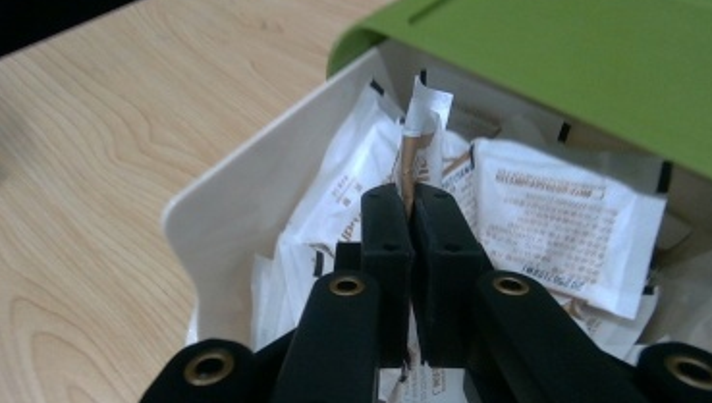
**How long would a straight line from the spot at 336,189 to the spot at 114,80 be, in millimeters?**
It comes to 284 millimeters.

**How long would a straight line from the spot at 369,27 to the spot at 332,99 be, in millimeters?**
It comes to 28 millimeters.

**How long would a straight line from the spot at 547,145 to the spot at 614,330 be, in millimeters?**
It comes to 65 millimeters.

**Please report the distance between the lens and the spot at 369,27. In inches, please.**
Roughly 5.9 inches.

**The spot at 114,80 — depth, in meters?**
0.351 meters from the camera.

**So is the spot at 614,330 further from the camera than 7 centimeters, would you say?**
yes

